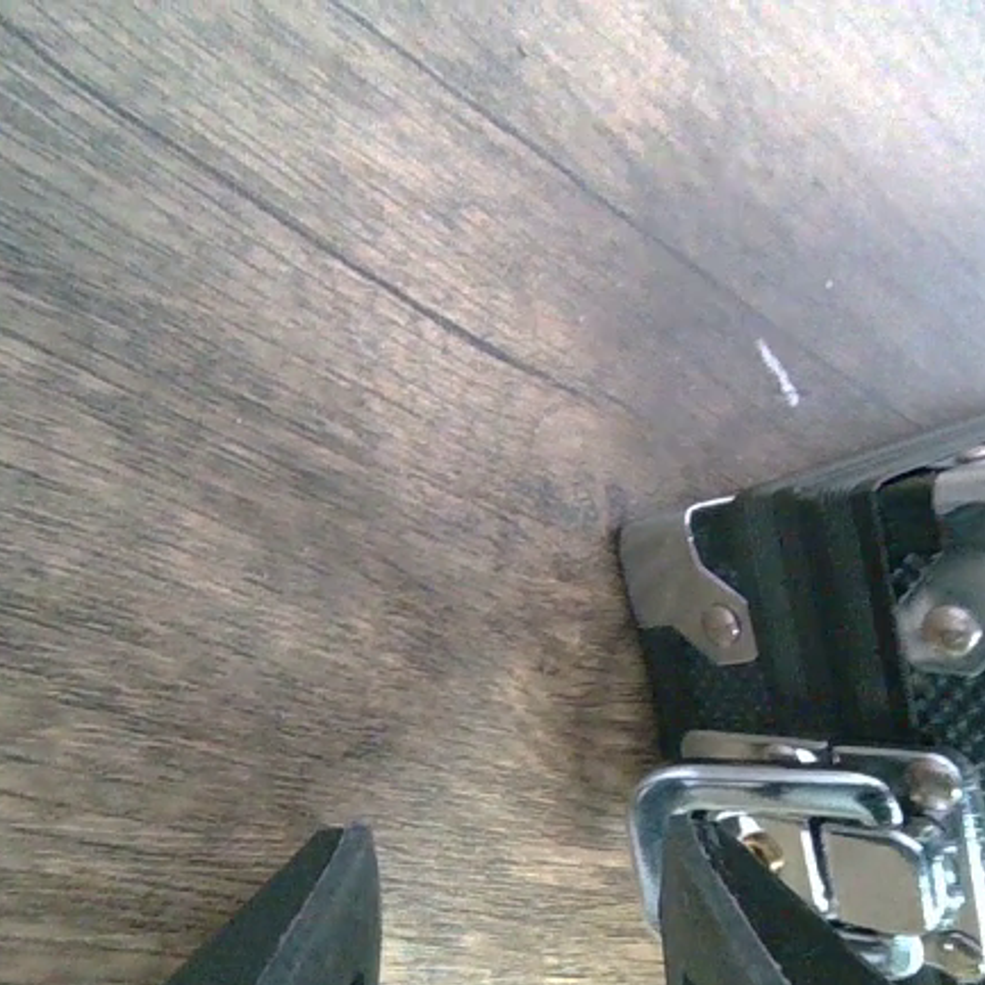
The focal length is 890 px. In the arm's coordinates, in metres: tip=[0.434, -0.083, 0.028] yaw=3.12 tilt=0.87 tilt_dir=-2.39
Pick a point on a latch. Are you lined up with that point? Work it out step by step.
Latch: at (874, 831)
Where the gripper would land if it went straight down: (430, 854)
Error right in the picture ≈ 0.032 m
Error up in the picture ≈ 0.004 m
Picture right, in the arm's axes = (cos(yaw), sin(yaw)) = (cos(3.12), sin(3.12)) = (-1.000, 0.022)
Picture up, in the arm's axes = (-sin(yaw), cos(yaw)) = (-0.022, -1.000)
Move = error right × picture right + error up × picture up = 0.032 × (-1.000, 0.022) + 0.004 × (-0.022, -1.000) = (-0.032, -0.003) m
Target = tip + move = (0.434, -0.083) + (-0.032, -0.003) = (0.402, -0.086) m
Length of the move = √((-0.032)² + (-0.003)²) = 0.032 m
Lined up (within 0.02 m)? 0.032 ≥ 0.02, so no
